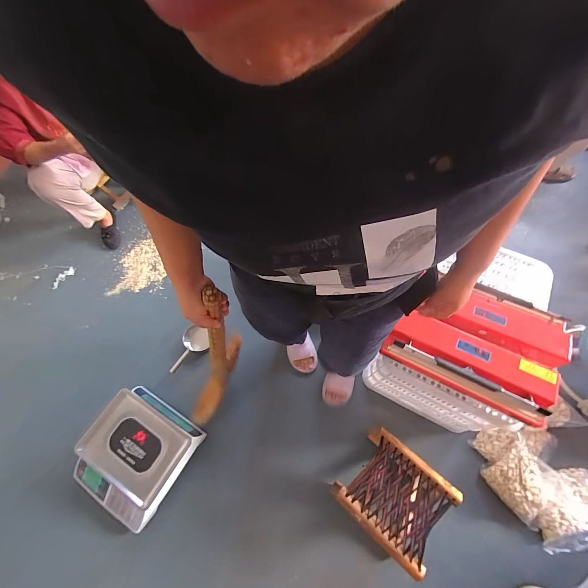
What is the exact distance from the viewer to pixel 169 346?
125.2 centimetres

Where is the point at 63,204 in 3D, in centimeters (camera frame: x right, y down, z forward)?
(-99.7, -38.9, 127.0)

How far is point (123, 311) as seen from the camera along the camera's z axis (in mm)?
1362

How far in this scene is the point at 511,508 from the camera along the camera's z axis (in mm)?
988

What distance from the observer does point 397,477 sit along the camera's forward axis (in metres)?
0.893

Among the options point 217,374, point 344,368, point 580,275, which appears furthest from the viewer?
point 580,275

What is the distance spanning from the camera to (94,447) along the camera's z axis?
999mm

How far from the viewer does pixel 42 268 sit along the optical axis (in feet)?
4.773

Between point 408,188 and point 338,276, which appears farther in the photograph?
point 338,276

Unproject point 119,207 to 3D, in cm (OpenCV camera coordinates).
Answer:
(-95.8, -47.6, 160.6)

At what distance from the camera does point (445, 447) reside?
1.103m

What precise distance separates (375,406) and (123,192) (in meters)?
1.682

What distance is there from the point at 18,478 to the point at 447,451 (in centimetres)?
175.0

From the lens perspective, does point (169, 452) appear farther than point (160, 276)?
No

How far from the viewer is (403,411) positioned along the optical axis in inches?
46.35

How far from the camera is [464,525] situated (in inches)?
39.45

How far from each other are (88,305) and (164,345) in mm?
445

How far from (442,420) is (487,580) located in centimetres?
47.8

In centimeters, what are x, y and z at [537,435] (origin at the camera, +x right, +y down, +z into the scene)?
(89.5, 52.1, 107.7)

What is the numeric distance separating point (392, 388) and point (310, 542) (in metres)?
0.586

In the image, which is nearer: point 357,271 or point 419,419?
point 357,271

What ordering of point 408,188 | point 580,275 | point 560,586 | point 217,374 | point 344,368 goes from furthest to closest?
point 580,275, point 560,586, point 217,374, point 344,368, point 408,188

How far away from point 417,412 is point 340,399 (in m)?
0.318
